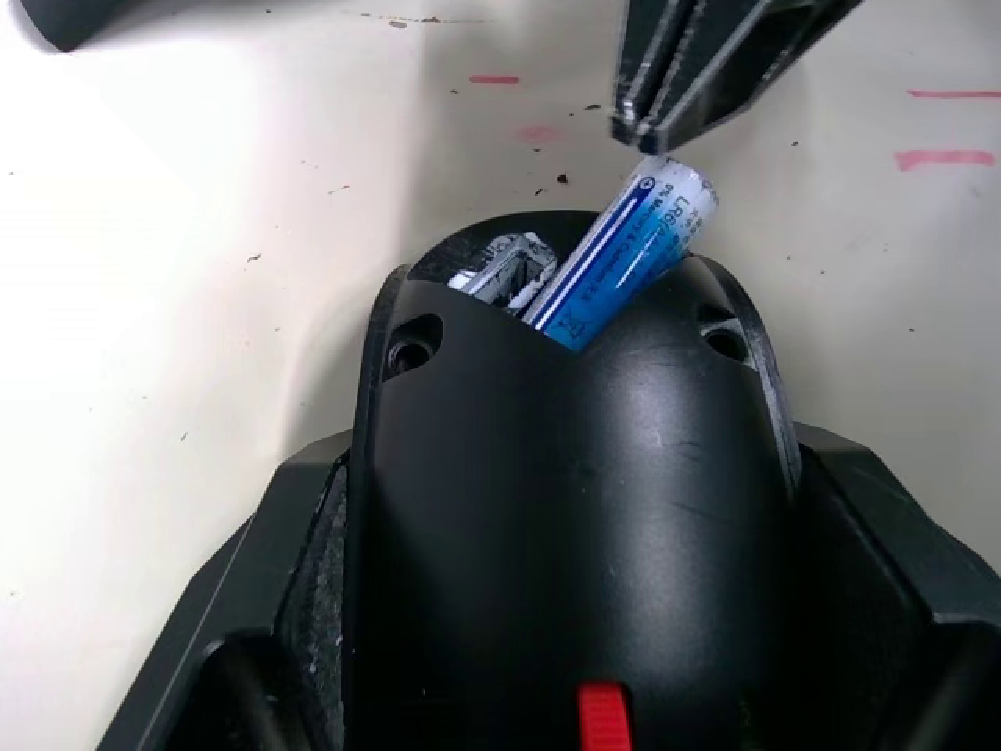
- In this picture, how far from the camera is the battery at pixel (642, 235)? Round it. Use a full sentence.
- Seen from the camera, the battery at pixel (642, 235) lies at a depth of 9 centimetres.
